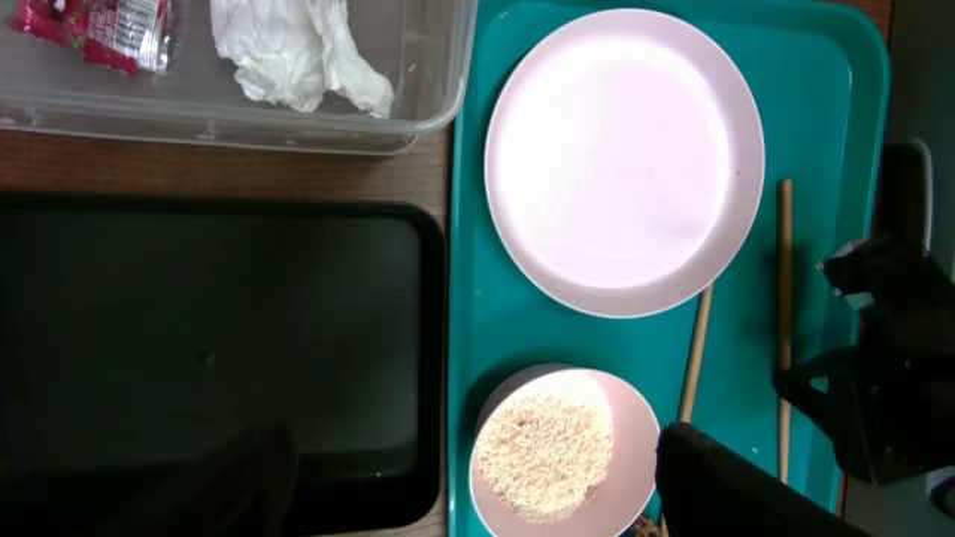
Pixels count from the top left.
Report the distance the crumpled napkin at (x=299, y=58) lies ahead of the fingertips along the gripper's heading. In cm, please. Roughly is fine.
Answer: 19 centimetres
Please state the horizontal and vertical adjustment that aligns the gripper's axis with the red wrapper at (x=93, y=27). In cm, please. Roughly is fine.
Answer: left: 18 centimetres, up: 8 centimetres
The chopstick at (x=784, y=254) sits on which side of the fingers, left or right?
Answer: right
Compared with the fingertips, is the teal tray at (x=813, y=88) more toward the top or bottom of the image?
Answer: top
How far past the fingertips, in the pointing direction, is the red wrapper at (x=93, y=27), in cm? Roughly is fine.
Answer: 18 centimetres
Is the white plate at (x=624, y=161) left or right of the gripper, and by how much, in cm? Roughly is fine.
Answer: right: 9 centimetres
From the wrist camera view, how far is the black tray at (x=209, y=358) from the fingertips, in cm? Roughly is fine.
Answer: 25 centimetres
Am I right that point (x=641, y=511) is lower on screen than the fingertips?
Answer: yes
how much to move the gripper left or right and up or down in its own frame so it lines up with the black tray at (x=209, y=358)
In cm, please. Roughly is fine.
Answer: left: 16 centimetres, down: 10 centimetres
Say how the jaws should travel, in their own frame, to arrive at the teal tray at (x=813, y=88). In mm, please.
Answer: right: 237 millimetres, up: 38 millimetres, forward: 292 millimetres
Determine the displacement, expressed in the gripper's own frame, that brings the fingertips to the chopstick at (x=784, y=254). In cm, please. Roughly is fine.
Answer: right: 22 centimetres, down: 7 centimetres, forward: 25 centimetres
